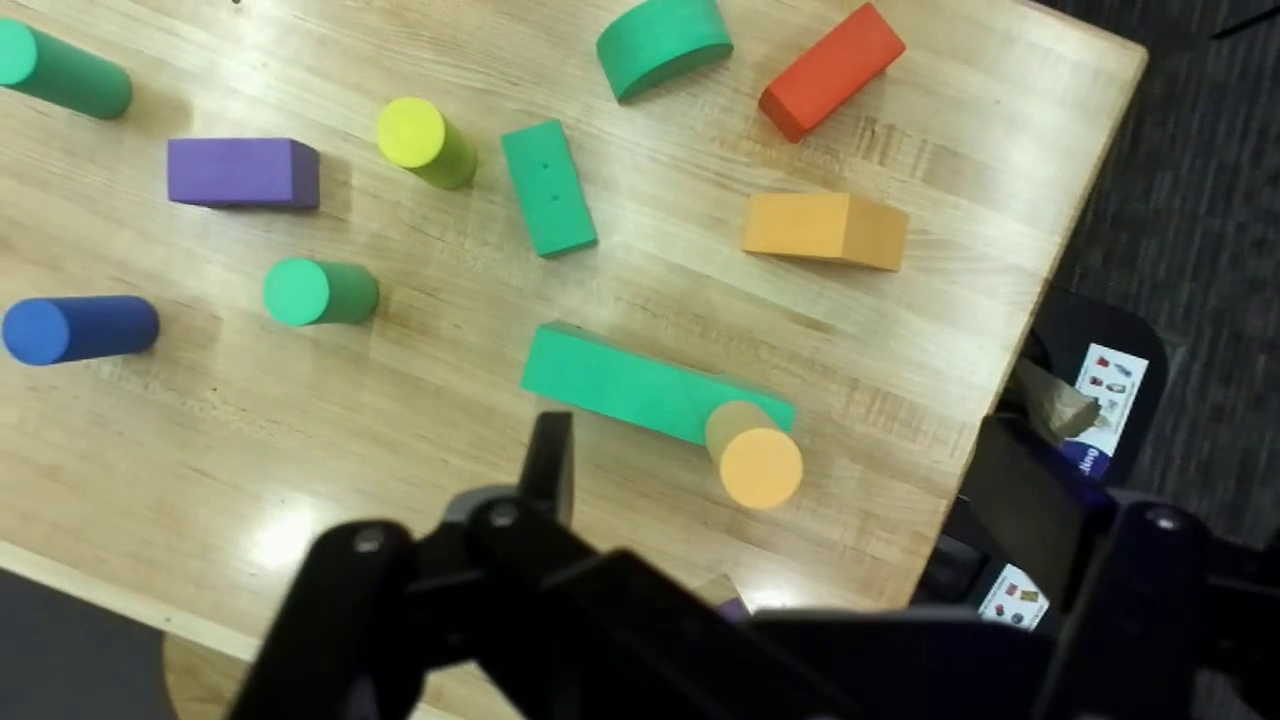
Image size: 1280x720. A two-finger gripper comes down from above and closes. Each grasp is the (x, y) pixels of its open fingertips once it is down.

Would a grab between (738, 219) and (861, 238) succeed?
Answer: No

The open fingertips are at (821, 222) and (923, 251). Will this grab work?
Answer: No

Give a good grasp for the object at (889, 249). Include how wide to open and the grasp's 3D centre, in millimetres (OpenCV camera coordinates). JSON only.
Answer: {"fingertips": [[827, 280], [845, 184]], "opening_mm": 59, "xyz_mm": [120, -78, 450]}

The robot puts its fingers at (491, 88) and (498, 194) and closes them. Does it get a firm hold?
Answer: No

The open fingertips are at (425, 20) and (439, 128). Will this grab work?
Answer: No

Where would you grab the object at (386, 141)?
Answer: [[401, 188], [458, 104]]

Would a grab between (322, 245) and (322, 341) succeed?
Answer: Yes

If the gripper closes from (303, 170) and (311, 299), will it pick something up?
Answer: No

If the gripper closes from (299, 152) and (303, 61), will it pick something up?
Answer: No

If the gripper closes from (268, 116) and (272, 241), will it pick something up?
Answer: Yes

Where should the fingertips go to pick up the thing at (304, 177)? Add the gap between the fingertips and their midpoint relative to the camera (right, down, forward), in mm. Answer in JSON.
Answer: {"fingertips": [[255, 131], [258, 226]], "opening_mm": 59, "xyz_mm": [-243, -115, 465]}

